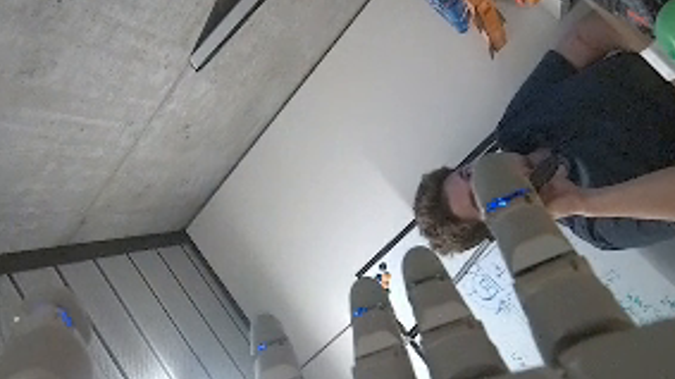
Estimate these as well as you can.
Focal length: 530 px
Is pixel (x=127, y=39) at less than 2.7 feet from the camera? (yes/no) No.
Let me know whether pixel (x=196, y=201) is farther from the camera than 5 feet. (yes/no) Yes.
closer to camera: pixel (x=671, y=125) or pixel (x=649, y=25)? pixel (x=649, y=25)
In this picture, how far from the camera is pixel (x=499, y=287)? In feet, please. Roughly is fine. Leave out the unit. 6
